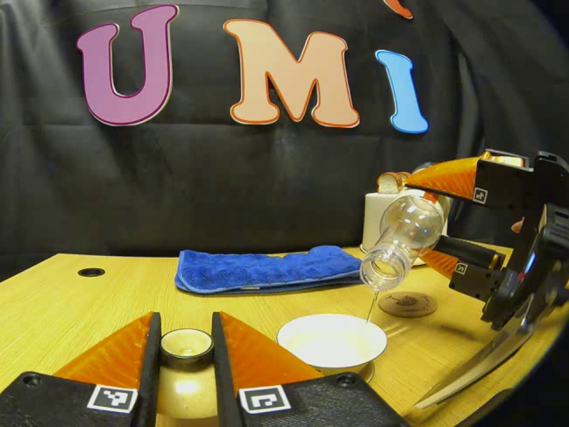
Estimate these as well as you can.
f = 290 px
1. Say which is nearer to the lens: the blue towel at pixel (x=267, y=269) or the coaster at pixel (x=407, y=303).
The coaster
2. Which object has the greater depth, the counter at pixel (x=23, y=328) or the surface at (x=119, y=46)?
The surface at (x=119, y=46)
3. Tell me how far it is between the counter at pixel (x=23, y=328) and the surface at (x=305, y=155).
About 635 mm
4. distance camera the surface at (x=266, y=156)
About 610 mm
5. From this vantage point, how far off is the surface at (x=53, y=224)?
About 477 mm
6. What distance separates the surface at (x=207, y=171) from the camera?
About 576 mm
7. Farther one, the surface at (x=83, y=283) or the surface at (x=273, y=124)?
The surface at (x=273, y=124)
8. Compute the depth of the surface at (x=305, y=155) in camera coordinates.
About 640 mm
